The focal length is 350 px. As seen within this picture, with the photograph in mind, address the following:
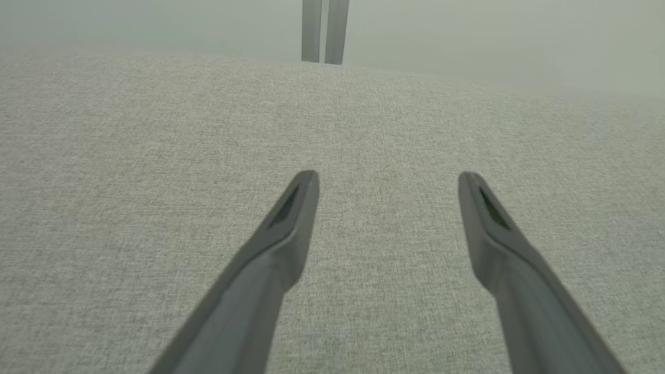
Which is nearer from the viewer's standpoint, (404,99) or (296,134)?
(296,134)

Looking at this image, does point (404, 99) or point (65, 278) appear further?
point (404, 99)

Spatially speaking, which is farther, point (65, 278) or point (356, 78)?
point (356, 78)

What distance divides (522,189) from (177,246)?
0.734ft

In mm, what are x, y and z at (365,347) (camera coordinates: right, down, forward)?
(15, 72, 162)

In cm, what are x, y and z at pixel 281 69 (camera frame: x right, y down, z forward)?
(-5.3, -12.5, 36.9)

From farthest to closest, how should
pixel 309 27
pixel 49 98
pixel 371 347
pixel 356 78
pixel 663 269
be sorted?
pixel 309 27 > pixel 356 78 > pixel 49 98 > pixel 663 269 > pixel 371 347

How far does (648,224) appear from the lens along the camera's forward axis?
8.85 inches

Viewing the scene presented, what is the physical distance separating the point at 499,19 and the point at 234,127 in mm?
615

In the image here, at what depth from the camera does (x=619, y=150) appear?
29.4cm

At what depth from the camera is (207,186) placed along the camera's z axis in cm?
22.4

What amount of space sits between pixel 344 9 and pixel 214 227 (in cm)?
55.0

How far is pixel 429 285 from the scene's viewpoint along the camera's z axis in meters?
0.183

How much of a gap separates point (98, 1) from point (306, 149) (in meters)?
0.560

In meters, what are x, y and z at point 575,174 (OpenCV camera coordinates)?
(0.195, -0.010, 0.259)

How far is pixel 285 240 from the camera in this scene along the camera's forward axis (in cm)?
8.2

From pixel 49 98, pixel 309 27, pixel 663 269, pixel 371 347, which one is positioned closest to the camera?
pixel 371 347

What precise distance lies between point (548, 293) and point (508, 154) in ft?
0.773

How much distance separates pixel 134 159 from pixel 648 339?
31.8 cm

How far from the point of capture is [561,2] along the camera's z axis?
2.017 feet

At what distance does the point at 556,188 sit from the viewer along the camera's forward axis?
0.244 metres

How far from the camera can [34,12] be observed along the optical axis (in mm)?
588

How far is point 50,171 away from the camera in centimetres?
22.7
